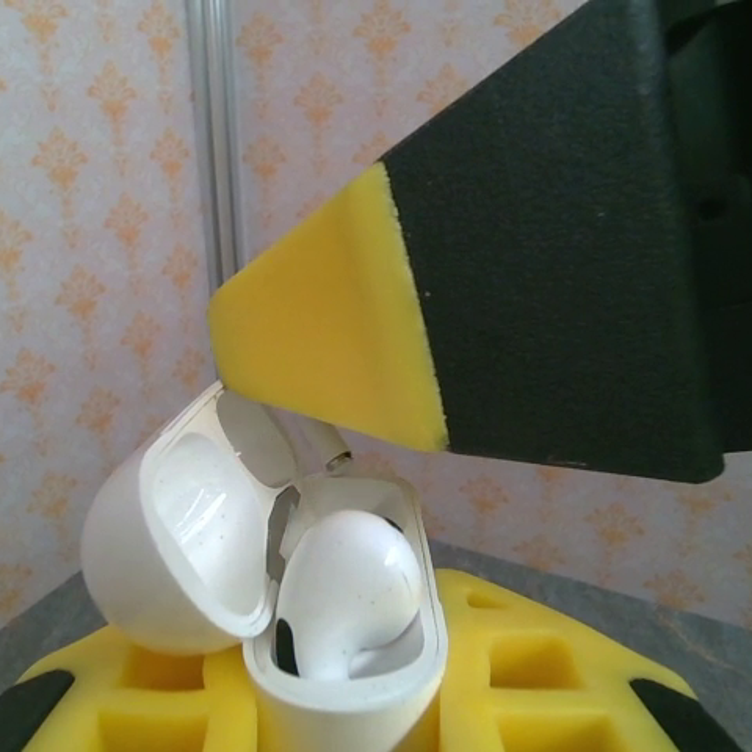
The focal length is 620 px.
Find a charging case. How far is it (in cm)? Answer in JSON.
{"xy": [196, 524], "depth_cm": 6.4}
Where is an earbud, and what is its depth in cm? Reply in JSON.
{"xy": [350, 596], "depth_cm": 6.3}
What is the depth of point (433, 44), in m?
0.584
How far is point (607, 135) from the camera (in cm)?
6.4
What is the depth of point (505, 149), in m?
0.066
